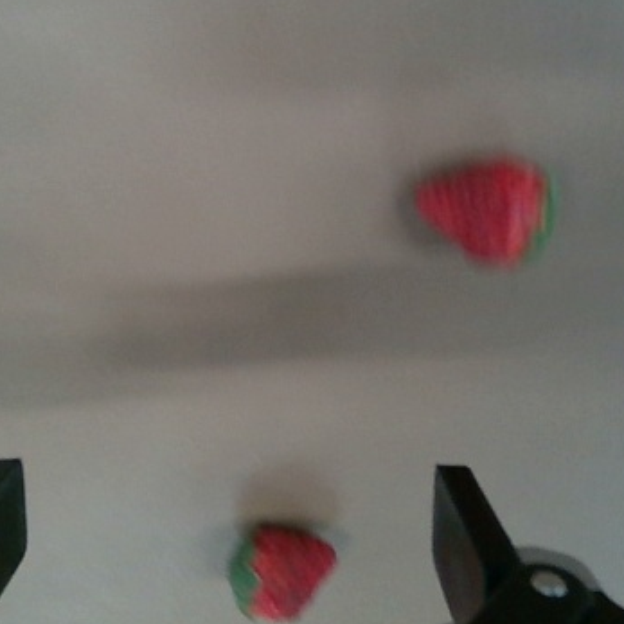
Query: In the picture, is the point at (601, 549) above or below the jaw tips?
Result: Below
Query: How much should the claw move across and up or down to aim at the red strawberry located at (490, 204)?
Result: Right by 68 mm / up by 62 mm
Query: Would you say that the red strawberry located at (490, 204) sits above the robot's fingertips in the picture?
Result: Yes
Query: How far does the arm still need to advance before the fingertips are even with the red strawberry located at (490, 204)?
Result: Around 32 mm
